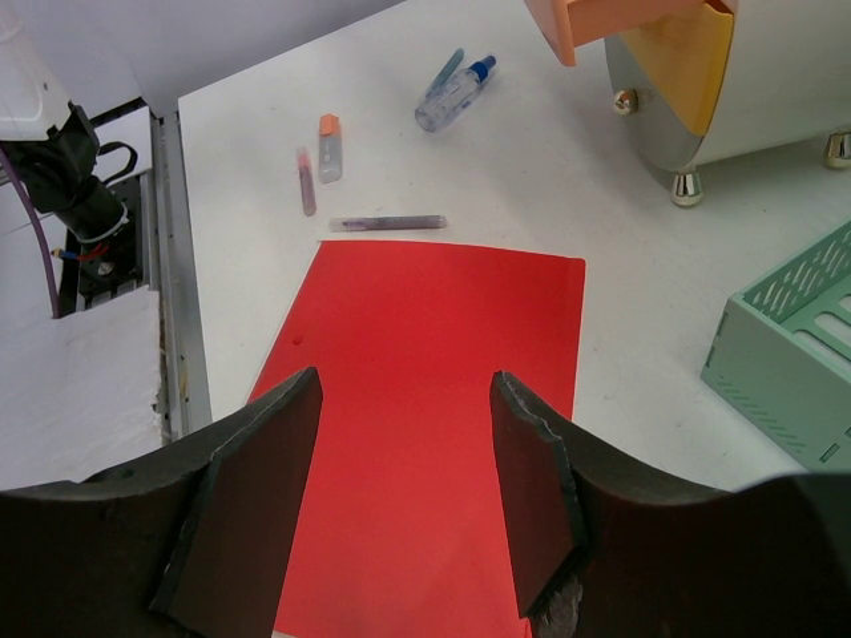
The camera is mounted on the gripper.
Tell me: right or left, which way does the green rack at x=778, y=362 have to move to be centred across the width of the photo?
left
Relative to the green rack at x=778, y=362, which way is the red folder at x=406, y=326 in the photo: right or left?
left
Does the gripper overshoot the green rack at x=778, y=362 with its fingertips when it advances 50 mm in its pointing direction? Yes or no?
No
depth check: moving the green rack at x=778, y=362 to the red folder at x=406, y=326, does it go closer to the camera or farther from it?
farther
